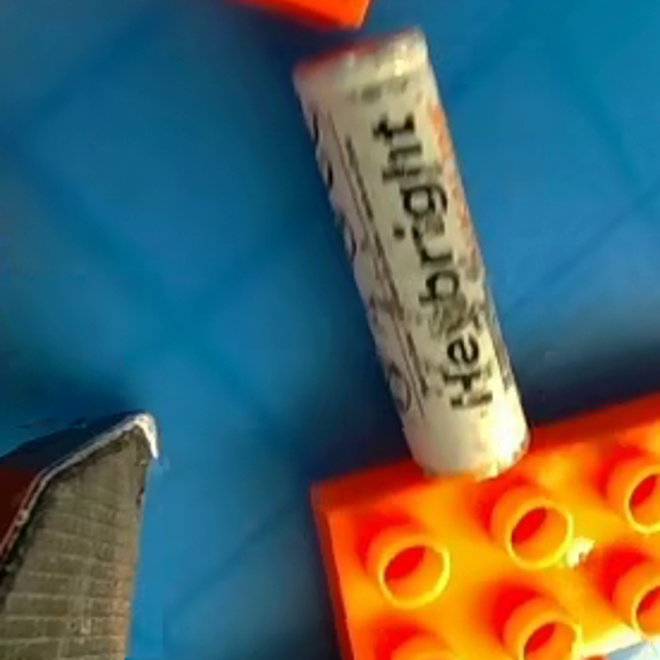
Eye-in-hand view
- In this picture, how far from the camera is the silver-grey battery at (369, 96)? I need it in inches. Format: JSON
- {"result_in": 3.4}
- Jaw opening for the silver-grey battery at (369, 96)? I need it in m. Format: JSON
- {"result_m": 0.012}
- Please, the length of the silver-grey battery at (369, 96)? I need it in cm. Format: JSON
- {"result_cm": 4.5}
